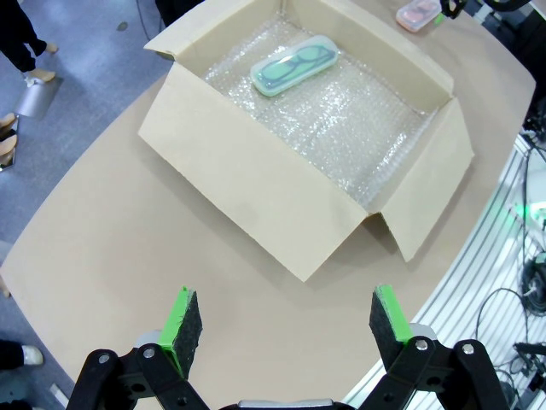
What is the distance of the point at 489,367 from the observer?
0.247ft

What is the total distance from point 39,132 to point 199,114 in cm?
163.9

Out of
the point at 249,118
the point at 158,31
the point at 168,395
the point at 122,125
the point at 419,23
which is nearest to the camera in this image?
the point at 168,395

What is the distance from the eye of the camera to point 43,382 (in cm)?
115.1

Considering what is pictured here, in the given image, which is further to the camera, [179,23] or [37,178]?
[37,178]

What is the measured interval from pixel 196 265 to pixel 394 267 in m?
0.305

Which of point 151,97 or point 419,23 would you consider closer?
point 151,97

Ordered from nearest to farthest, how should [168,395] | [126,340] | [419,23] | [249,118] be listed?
[168,395]
[249,118]
[126,340]
[419,23]

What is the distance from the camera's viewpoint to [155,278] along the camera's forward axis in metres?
0.438

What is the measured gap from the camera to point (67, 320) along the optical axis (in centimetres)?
41.5

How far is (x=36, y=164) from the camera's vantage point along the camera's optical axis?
1.367 metres

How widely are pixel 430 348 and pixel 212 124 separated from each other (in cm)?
37.8

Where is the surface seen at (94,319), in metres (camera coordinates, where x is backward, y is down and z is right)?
(-0.419, 0.177, -0.287)

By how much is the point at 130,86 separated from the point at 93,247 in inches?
53.49

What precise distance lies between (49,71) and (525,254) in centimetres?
243.5

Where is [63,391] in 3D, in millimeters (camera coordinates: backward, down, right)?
(-1149, 953, -1098)

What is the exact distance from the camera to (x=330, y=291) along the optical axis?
1.465 feet

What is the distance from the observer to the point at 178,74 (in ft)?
1.317

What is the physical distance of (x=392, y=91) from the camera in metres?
0.503

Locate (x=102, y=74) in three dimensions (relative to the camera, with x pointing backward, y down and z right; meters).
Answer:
(-1.490, -0.783, -0.987)

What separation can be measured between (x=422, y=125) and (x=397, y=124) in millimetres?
45

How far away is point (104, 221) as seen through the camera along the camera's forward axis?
0.450 meters

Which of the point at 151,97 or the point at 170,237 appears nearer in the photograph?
the point at 170,237
